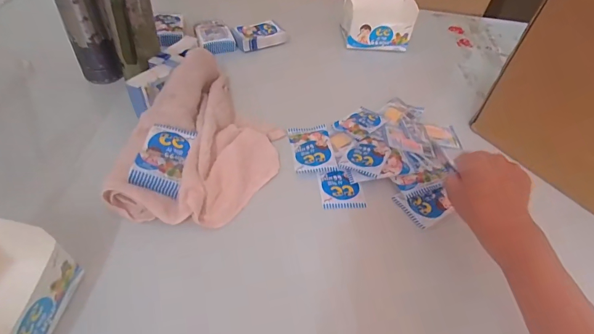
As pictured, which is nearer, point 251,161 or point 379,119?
point 251,161

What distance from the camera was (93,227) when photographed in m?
0.455

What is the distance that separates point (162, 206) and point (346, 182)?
25.5 cm

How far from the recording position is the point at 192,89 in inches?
22.31

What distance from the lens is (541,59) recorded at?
51.5 centimetres

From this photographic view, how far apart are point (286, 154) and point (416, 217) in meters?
0.210

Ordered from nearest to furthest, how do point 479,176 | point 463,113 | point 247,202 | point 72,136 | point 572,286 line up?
point 572,286
point 479,176
point 247,202
point 72,136
point 463,113

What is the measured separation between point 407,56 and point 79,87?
0.661 meters

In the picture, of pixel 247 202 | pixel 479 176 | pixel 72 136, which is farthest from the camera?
pixel 72 136

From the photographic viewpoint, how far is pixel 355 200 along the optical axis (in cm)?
51.2

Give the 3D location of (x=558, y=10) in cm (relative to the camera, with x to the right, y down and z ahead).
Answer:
(34.5, -20.6, 47.3)

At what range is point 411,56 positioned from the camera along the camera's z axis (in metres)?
0.807

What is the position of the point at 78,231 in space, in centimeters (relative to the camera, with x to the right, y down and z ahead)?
(-26.4, 7.8, 43.4)

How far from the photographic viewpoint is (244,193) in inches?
19.65

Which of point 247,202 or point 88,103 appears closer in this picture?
point 247,202

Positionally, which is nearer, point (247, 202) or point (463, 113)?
point (247, 202)

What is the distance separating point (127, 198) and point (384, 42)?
1.965 feet

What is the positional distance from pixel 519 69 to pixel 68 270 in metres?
0.650

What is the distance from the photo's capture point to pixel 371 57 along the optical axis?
0.797 m

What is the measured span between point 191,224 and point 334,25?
23.36 inches

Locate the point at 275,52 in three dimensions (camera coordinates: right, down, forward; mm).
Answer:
(-45, -239, 745)

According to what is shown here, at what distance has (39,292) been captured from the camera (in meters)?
0.324

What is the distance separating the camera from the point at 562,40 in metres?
0.485
